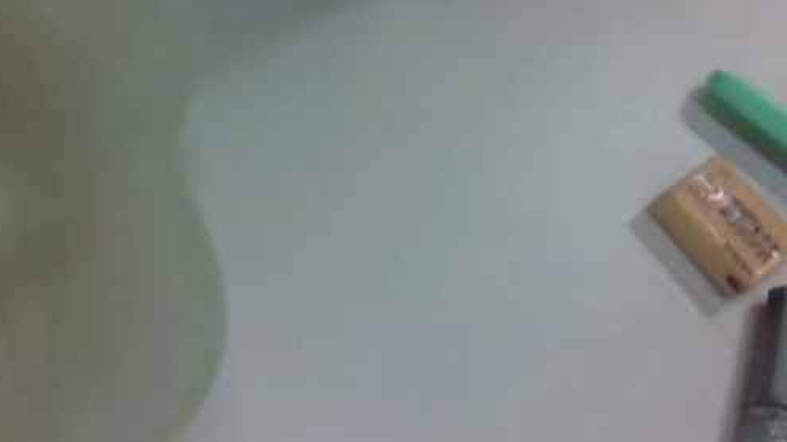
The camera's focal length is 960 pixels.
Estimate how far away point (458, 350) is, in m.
0.249
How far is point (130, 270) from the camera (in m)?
0.232
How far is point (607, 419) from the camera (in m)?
0.246
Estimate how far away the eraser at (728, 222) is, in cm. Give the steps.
Actual size ≈ 2.6 cm
Opposite edges: (689, 258), (761, 193)
Size in pixels = √((761 - 689)² + (258 - 193)²) = 97 px
Distance = focal length · actual size / size in pixels = 960 · 2.6 / 97 = 25.7 cm
